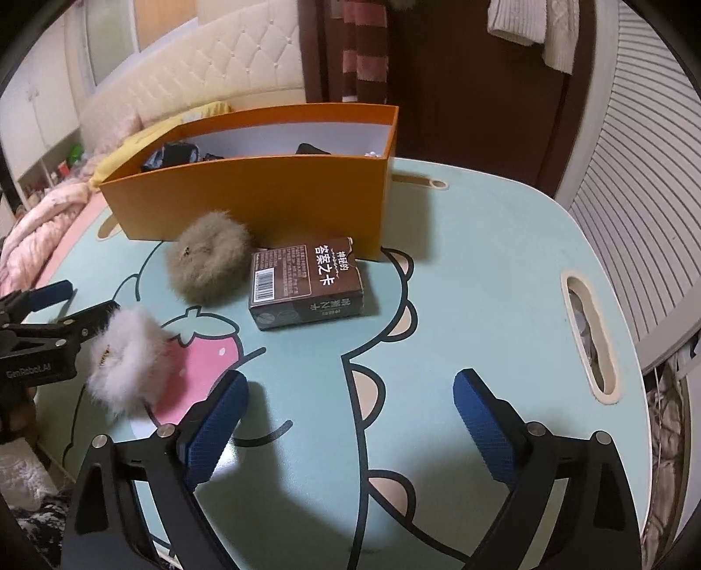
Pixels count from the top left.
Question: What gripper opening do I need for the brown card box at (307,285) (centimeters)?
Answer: Approx. 5 centimeters.

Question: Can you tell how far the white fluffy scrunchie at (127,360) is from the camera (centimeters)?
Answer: Approx. 9 centimeters.

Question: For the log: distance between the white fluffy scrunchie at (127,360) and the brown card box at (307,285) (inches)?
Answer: Approx. 4 inches.

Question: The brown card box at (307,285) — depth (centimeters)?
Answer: Approx. 13 centimeters.

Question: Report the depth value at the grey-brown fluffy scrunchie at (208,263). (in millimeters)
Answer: Approx. 129 millimeters.

